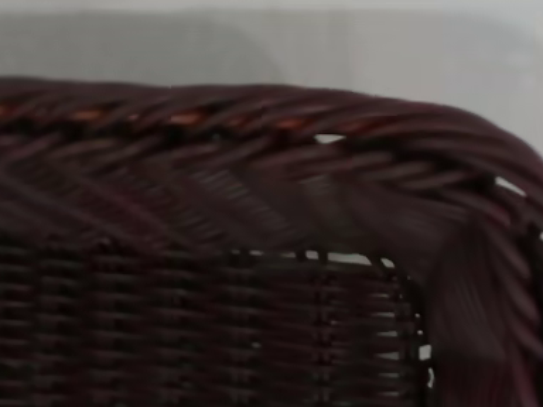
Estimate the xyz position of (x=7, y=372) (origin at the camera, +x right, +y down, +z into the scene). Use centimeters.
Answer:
(-8.6, 5.5, 28.3)

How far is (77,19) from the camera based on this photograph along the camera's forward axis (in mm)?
318

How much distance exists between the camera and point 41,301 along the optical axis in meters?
0.284

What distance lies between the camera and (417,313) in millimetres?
279

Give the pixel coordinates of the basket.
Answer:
(235, 140)

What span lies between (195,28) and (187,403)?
0.434 feet

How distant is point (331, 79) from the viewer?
0.304 metres

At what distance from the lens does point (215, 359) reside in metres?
0.281

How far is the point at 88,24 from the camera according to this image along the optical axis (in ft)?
1.041

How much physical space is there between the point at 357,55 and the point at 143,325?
0.119 metres

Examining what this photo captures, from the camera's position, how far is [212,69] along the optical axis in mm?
310

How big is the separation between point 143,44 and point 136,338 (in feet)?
0.353

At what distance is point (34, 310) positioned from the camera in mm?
284

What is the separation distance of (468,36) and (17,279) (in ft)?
0.573

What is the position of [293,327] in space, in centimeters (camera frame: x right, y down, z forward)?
(0.7, 4.0, 28.1)
